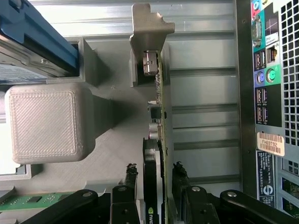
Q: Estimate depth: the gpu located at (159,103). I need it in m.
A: about 0.144 m
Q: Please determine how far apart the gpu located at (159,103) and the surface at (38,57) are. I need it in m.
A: about 0.081 m
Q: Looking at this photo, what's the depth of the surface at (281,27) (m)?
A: about 0.162 m
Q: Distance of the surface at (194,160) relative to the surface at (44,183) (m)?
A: about 0.162 m
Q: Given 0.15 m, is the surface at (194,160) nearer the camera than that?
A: no
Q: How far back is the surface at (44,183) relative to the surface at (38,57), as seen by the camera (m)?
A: about 0.090 m
